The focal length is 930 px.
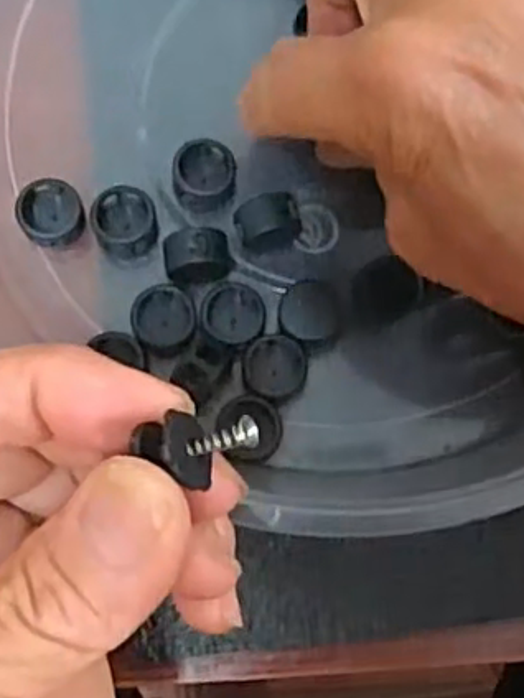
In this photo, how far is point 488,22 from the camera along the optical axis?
0.17 m

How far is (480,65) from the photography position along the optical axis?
0.17m

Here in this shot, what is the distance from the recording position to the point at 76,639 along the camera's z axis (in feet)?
0.48

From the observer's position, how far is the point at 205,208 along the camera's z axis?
0.26 m

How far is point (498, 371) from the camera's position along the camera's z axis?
0.25 meters

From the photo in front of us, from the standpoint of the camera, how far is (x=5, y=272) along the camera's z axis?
0.839 feet

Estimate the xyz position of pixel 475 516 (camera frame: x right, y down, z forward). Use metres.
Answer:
(0.051, 0.040, 0.220)

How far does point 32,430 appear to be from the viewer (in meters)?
0.16

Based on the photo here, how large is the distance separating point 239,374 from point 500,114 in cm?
10.7

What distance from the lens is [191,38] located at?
0.27 metres

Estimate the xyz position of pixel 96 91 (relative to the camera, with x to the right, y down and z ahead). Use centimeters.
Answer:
(-4.7, -7.4, 26.9)

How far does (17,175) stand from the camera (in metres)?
0.26

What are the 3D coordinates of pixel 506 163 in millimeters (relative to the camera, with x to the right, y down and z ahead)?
(45, -34, 169)
